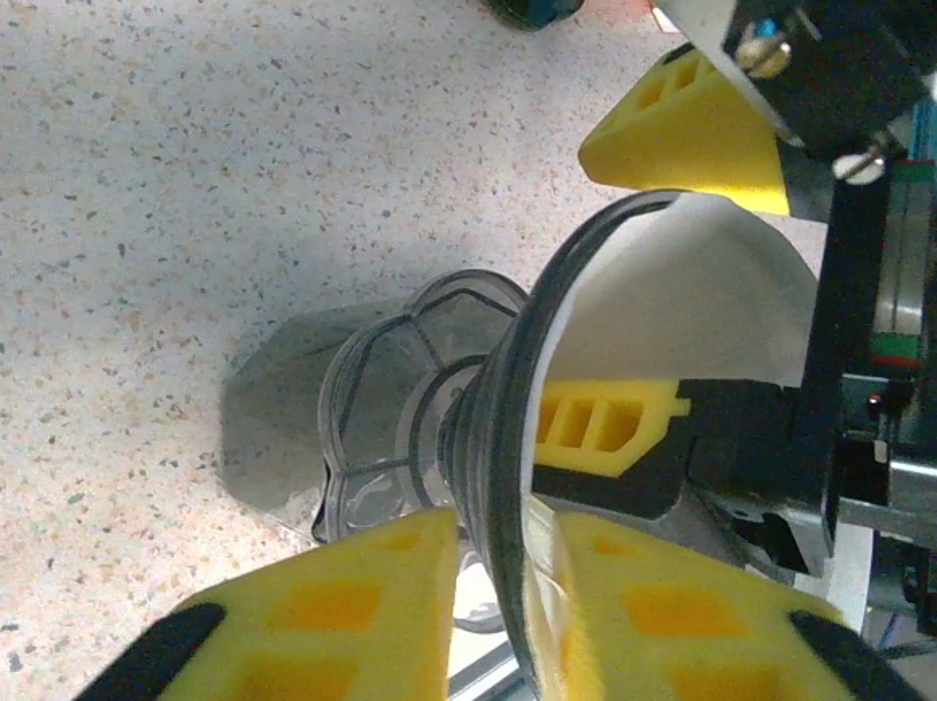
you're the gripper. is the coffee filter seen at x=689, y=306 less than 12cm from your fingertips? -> yes
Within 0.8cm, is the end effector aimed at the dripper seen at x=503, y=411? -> no
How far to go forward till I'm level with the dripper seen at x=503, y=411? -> 0.3in
